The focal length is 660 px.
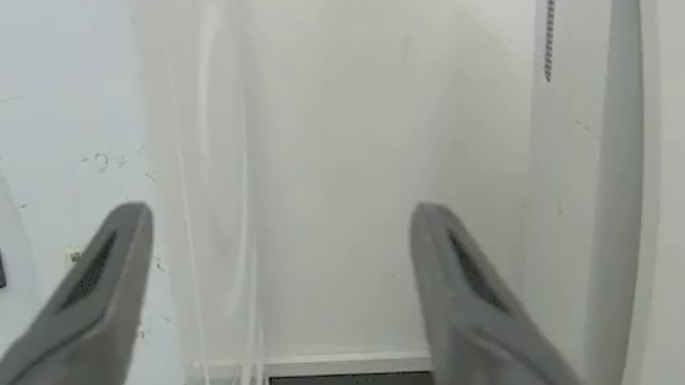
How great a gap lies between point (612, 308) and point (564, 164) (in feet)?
0.41

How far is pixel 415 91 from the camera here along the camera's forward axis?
81.2 centimetres

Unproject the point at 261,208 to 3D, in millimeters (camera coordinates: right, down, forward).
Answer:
(-106, 22, 850)

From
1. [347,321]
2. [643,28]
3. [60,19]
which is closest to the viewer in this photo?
[60,19]

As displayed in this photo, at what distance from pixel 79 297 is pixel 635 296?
54.1 cm

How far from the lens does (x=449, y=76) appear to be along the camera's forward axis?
80.9cm

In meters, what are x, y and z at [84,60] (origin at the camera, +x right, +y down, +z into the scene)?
(-0.106, -0.054, 0.260)

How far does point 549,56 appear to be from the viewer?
59.9 centimetres

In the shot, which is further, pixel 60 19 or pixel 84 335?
pixel 60 19

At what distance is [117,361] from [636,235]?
51.4 centimetres

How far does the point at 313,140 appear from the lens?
826 millimetres

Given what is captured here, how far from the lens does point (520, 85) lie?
816 millimetres

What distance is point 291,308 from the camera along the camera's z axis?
903mm

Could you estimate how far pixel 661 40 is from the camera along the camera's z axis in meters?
0.45

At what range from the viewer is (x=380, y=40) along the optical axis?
2.594ft

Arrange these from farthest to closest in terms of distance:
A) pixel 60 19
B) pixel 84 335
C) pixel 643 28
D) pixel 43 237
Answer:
pixel 643 28 → pixel 43 237 → pixel 60 19 → pixel 84 335

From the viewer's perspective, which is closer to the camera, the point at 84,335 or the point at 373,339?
the point at 84,335

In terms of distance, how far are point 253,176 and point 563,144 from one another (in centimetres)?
39.4

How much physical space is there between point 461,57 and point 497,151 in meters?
0.13

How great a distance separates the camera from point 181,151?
336 millimetres

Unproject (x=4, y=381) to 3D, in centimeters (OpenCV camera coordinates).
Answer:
(-3.9, 2.2, 7.2)

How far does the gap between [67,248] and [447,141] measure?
609mm

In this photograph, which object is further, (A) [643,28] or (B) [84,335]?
(A) [643,28]
